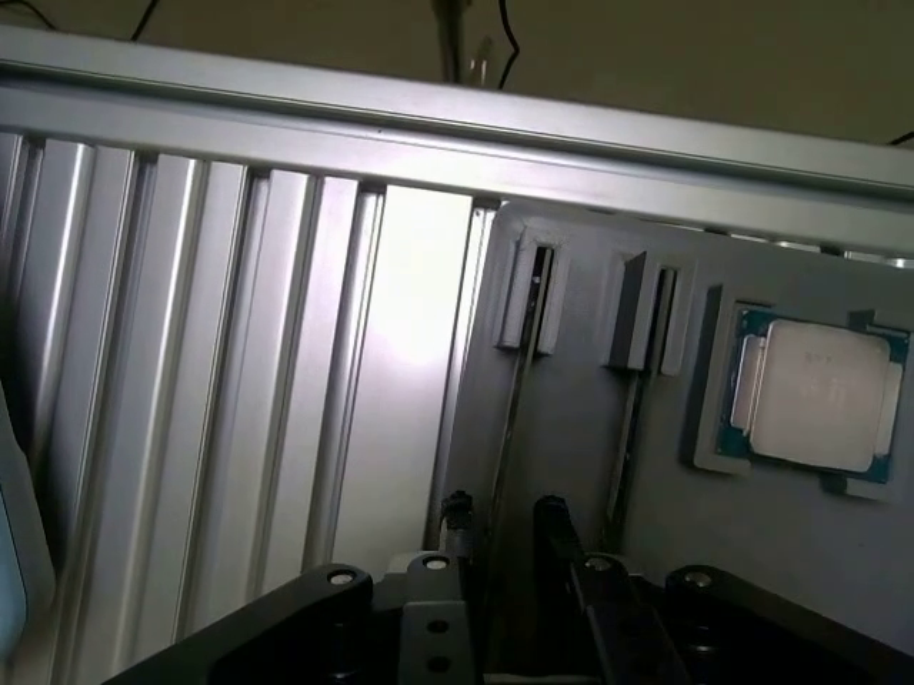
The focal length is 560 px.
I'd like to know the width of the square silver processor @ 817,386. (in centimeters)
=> approximately 4.8 cm
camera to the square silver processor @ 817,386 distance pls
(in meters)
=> approximately 0.167 m
